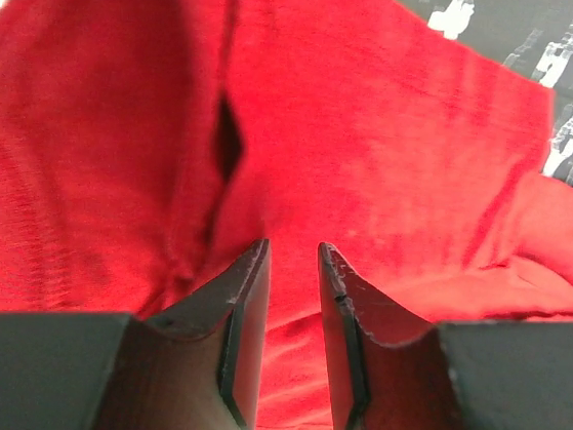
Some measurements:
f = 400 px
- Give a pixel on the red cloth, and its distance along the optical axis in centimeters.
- (379,134), 16.2cm
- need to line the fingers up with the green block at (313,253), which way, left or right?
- Not in the image.
